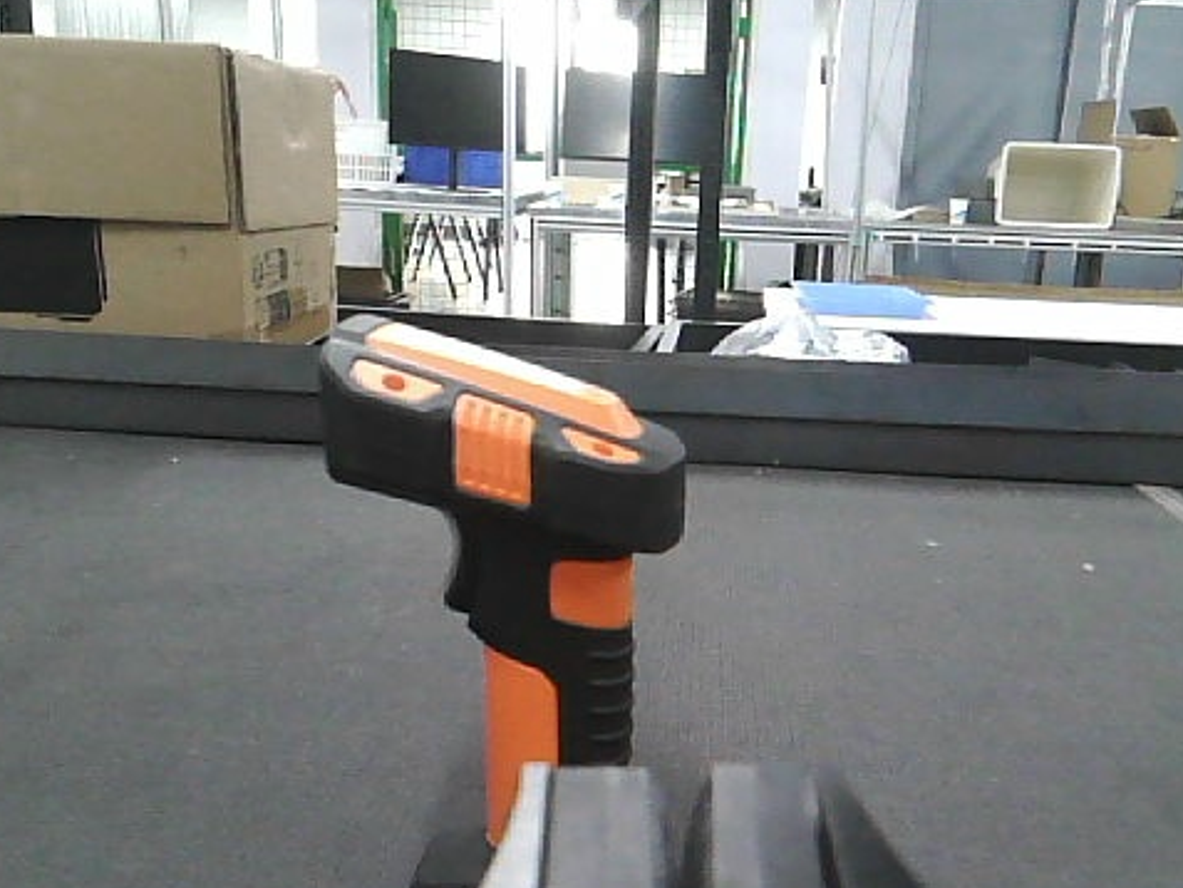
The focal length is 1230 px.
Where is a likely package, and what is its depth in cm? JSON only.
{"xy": [80, 184], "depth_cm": 95.7}
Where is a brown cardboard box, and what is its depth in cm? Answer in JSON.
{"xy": [142, 279], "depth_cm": 98.6}
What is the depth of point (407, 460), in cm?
32.7
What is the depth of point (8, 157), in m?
0.951
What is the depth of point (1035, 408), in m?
0.927
